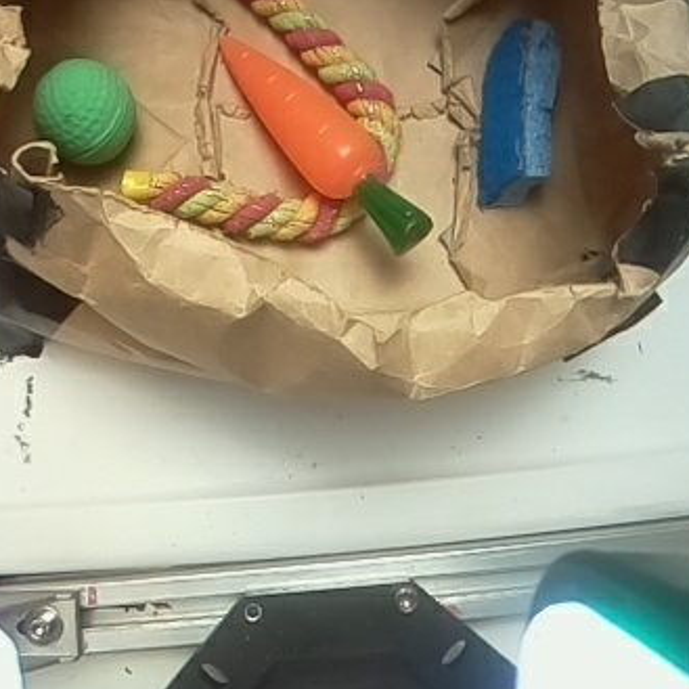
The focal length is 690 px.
[request] For a two-finger grasp, how wide is the blue sponge? A rough figure will do. Answer in a sentence.
[reply] In reality, the blue sponge is 3 centimetres wide.
[request] In the real world, how long is the blue sponge? A rough figure will do. Answer in a sentence.
[reply] End to end, the blue sponge spans about 8 centimetres.
